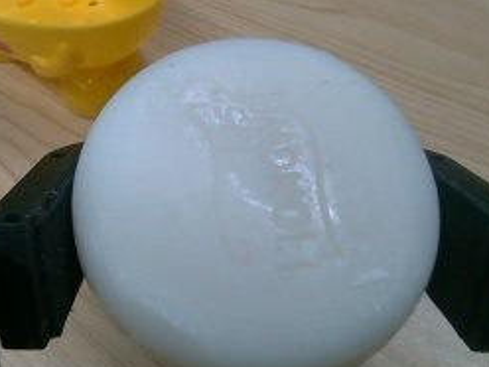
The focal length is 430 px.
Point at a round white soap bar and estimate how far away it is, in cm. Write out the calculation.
Pixel: (257, 210)
Edge pixels: (73, 215), (436, 215)
Apparent span = 436 - 73 = 363 px
True span ≈ 6.4 cm
Distance = focal length · true span / apparent span = 430 · 6.4 / 363 = 7.6 cm
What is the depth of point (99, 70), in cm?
17.2
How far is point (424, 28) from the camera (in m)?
0.208
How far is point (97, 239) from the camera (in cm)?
7.3
